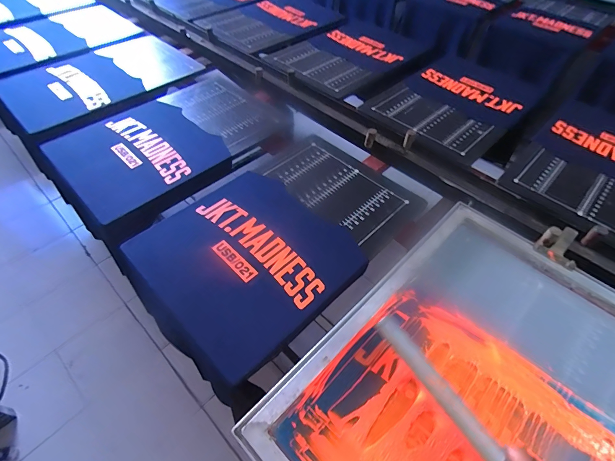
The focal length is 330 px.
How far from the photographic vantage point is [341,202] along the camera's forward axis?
79.5 centimetres

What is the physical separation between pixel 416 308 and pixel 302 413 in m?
0.277

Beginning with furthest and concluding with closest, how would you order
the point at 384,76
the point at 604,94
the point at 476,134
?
1. the point at 604,94
2. the point at 384,76
3. the point at 476,134

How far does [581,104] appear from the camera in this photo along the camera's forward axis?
4.270 ft

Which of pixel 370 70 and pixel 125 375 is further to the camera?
pixel 125 375

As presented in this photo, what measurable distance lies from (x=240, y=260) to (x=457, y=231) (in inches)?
18.66

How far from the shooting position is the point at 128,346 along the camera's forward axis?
1.403m

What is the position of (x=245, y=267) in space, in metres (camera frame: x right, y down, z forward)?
(-0.128, 0.076, 0.672)

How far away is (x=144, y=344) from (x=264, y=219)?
1.053 metres

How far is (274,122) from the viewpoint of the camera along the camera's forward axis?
0.992m

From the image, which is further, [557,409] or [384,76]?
[384,76]

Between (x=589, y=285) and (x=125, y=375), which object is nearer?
(x=589, y=285)

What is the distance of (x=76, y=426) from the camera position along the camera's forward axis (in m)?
1.199

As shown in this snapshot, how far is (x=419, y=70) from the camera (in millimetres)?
1187

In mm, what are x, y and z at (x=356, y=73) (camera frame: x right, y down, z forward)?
(175, -568, 1189)

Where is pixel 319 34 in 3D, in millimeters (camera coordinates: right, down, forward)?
(51, -823, 1383)

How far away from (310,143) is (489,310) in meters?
0.597

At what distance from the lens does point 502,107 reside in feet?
3.459

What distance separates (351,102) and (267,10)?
0.744 metres

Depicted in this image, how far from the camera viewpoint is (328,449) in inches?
18.54

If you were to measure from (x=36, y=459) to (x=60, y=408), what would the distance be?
0.510ft

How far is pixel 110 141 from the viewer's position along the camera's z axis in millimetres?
900

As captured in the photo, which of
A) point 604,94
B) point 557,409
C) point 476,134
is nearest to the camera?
point 557,409
